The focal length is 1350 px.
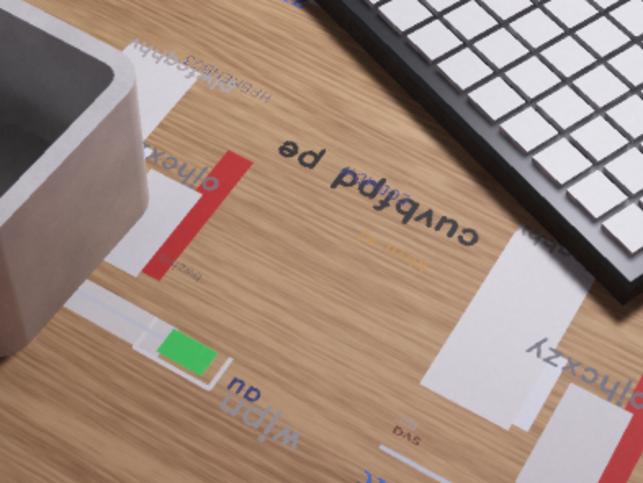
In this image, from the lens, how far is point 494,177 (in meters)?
0.53

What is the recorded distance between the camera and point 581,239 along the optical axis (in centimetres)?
50.1

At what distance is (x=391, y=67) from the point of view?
1.815ft

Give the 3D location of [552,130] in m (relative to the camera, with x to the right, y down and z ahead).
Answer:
(0.089, -0.043, 0.525)

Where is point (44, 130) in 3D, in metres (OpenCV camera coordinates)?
(-0.108, -0.043, 0.525)

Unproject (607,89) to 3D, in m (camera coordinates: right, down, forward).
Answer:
(0.113, -0.060, 0.538)

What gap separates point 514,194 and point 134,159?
0.480 feet

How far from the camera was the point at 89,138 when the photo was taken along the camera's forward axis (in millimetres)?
448

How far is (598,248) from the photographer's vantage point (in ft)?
1.63

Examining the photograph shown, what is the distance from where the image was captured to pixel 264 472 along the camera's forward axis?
1.497 ft

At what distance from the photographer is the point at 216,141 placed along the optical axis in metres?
0.54

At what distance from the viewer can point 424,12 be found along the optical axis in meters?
0.56

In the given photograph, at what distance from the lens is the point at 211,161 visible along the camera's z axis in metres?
0.53
